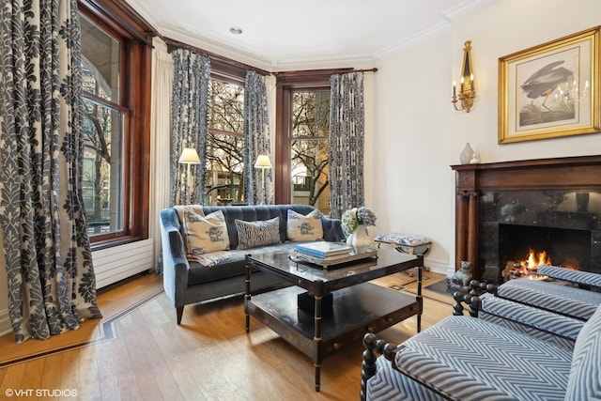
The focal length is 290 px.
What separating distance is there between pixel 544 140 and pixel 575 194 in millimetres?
544

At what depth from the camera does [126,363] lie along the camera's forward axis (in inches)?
67.2

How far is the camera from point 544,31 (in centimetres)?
265

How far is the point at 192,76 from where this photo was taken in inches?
150

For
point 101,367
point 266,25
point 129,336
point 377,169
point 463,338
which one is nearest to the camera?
point 463,338

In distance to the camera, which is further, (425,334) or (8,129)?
(8,129)

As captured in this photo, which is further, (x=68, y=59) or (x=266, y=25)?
(x=266, y=25)

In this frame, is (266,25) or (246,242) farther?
(266,25)

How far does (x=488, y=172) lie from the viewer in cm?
297

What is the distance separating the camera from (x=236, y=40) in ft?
13.4

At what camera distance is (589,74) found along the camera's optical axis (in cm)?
243

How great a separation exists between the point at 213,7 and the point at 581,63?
3607 mm

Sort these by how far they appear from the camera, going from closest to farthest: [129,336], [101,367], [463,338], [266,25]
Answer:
1. [463,338]
2. [101,367]
3. [129,336]
4. [266,25]

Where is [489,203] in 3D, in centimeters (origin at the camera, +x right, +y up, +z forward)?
(193, -3, 299)

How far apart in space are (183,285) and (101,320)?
0.72 metres

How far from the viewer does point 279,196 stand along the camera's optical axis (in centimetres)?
480

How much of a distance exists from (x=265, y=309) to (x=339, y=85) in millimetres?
3656

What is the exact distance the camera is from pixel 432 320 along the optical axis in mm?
2322

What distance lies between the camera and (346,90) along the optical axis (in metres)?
4.46

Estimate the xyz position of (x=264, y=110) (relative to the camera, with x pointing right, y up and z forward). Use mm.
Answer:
(-558, 1391, 4527)

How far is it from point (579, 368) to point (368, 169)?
4.03 meters

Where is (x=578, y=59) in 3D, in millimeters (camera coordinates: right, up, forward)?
(2350, 1189, 2477)

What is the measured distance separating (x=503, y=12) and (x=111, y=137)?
4296mm
